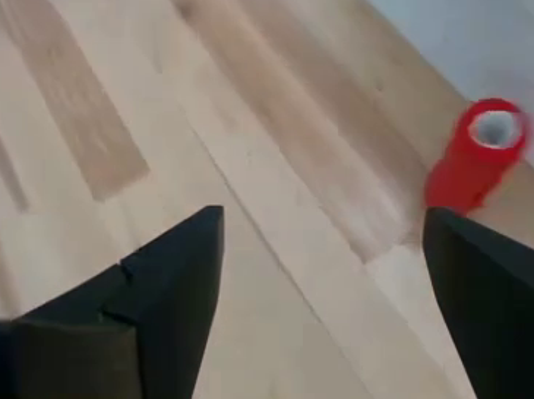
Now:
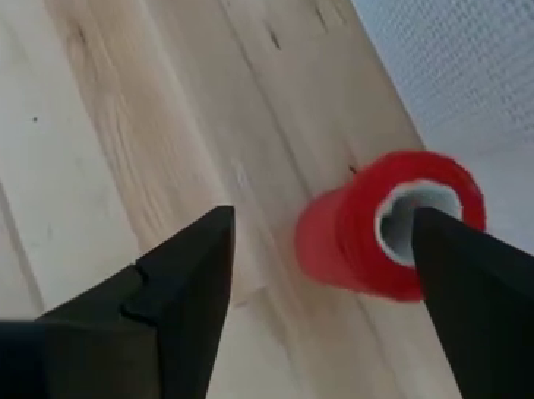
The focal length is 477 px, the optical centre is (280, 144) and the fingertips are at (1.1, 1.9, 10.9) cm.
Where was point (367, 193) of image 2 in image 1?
[463, 129]
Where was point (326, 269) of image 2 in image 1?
[453, 186]
